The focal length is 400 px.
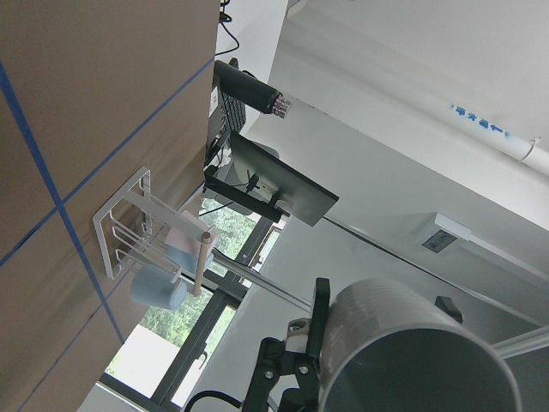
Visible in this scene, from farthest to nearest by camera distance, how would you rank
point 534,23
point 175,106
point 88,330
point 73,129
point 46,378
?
point 534,23 → point 88,330 → point 46,378 → point 175,106 → point 73,129

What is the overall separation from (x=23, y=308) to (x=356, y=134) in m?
2.043

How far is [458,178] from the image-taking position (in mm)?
2290

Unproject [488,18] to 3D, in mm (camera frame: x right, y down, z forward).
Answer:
(1199, -1065, 2226)

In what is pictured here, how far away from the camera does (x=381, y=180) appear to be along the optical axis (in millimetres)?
2527

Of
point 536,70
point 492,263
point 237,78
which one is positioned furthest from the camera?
point 492,263

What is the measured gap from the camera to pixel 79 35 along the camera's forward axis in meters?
0.408

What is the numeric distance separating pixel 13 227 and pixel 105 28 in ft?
0.827

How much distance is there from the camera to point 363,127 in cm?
233.8

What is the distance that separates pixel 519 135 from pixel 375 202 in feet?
3.432

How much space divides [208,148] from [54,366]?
69.2 cm

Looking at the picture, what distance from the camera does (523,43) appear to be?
88.12 inches

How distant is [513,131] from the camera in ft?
8.660

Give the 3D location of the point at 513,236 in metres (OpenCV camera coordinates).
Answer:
(1.437, 0.170, 2.399)

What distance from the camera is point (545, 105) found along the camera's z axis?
7.958 ft

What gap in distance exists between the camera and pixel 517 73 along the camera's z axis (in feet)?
7.784

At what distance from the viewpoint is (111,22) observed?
44.3 cm

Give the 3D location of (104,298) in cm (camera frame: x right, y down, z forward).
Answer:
(-36.3, 19.2, 84.9)

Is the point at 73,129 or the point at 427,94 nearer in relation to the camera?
the point at 73,129

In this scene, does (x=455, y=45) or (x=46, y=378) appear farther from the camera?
(x=455, y=45)

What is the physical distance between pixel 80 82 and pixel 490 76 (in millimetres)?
2625

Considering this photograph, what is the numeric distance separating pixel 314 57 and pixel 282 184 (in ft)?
5.517
